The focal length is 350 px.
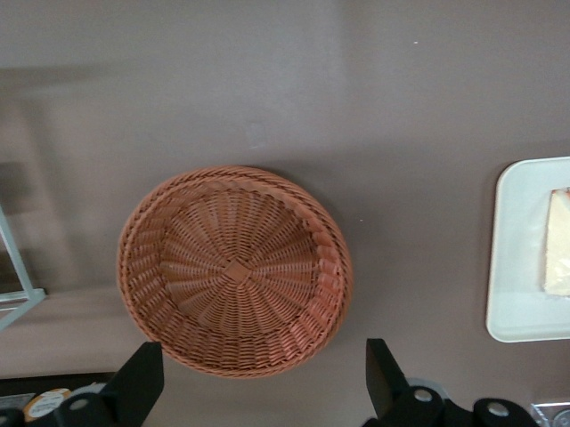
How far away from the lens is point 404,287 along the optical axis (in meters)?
0.489

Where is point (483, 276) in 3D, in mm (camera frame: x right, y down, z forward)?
(273, 81, 480)

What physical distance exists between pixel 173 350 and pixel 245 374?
0.324ft

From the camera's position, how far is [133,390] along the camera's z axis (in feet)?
0.384

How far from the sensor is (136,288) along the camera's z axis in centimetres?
43.4

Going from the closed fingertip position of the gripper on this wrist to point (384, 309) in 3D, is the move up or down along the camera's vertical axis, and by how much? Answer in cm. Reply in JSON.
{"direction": "down", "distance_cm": 7.9}

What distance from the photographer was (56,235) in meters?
0.480

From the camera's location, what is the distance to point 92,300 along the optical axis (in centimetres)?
51.0

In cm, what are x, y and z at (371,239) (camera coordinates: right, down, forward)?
(11.5, 2.9, 47.0)

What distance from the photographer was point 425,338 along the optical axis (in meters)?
0.511

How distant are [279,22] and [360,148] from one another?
175mm

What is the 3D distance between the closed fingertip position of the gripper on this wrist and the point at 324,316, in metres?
0.293

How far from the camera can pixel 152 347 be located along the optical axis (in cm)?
13.7

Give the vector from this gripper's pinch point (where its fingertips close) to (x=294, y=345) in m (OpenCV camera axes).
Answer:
(0.021, 0.117, 0.295)

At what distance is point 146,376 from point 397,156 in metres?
0.389

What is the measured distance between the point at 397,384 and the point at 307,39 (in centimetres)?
39.0

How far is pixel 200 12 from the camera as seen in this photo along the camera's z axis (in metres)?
0.394

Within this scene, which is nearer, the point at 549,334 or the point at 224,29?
the point at 224,29

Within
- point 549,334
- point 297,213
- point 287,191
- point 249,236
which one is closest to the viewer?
point 287,191

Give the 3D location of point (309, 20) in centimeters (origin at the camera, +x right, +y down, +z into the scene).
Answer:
(2.5, -22.8, 39.4)

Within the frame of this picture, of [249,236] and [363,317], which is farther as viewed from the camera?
[363,317]

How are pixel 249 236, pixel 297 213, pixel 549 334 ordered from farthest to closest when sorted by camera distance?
pixel 549 334 > pixel 249 236 > pixel 297 213

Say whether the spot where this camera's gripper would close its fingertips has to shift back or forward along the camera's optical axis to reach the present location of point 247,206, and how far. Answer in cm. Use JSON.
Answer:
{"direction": "forward", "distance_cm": 27.9}

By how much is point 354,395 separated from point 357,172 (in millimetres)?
356

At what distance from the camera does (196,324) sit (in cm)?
47.5

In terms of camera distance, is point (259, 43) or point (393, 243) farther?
point (393, 243)

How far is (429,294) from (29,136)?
0.574m
